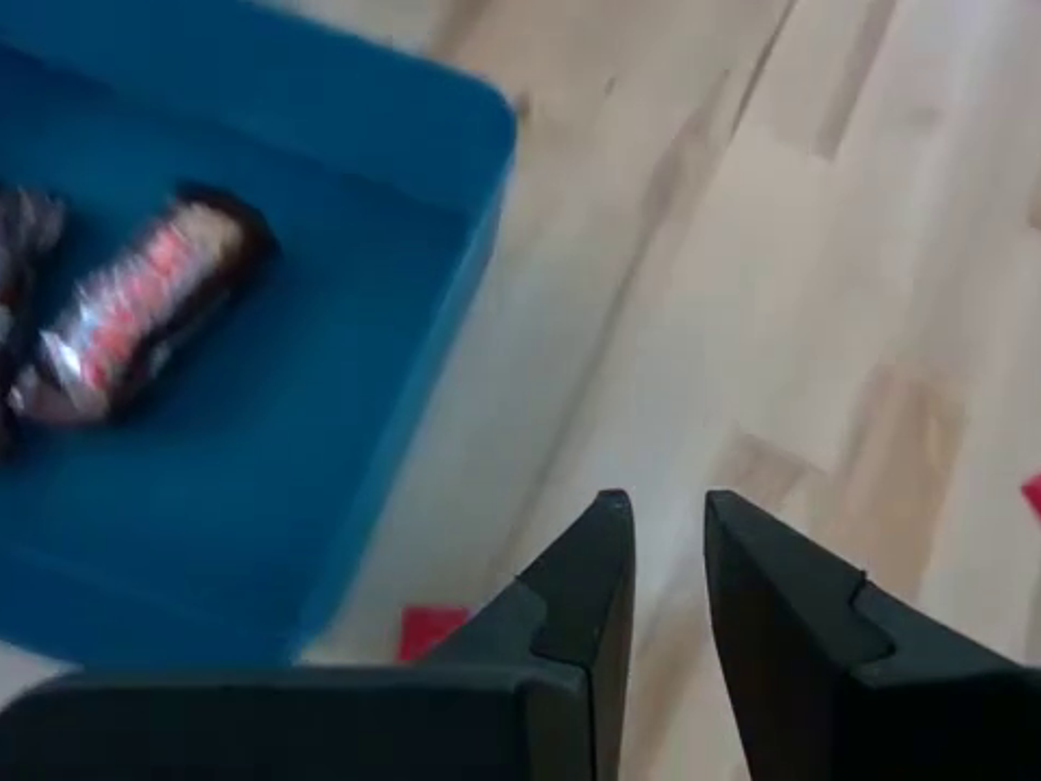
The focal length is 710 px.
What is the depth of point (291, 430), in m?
0.243
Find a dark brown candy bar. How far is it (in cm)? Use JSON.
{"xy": [146, 300], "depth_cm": 21.7}
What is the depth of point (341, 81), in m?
0.229
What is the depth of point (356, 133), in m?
0.251
